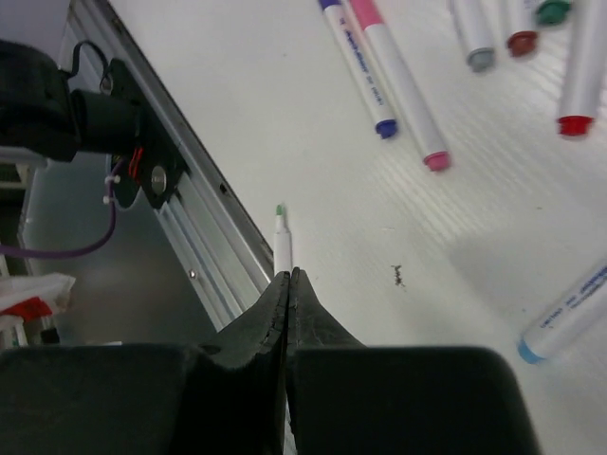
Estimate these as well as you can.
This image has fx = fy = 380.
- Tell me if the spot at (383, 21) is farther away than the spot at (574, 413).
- yep
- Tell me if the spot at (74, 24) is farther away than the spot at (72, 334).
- nope
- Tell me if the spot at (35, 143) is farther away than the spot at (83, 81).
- nope
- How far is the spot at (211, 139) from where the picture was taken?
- around 0.334 meters
